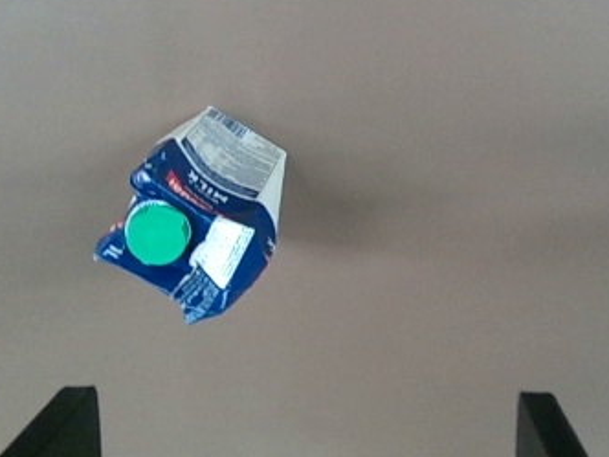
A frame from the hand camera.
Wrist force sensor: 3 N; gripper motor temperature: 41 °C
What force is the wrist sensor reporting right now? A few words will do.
3 N at the wrist

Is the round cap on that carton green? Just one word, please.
Yes

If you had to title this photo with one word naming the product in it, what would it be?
Milk

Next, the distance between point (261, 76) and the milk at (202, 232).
roughly 21.6 cm

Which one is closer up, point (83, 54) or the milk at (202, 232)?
The milk at (202, 232) is closest.

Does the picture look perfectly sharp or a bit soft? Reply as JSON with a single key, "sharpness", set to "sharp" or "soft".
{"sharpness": "soft"}

